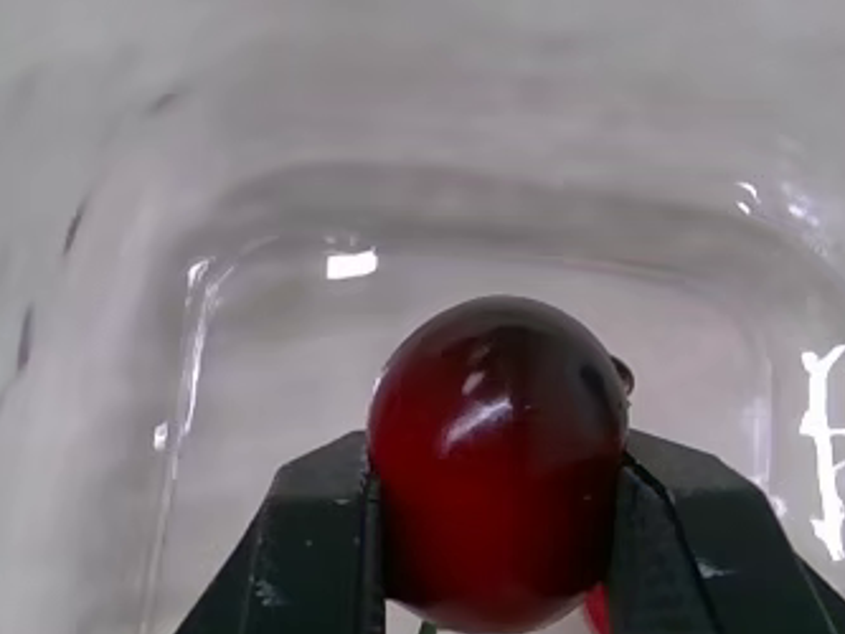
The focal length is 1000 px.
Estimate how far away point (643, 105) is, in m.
0.18
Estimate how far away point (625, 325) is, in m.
0.17
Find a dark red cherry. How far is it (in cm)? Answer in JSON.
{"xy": [498, 462], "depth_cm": 8.3}
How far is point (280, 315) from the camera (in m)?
0.17
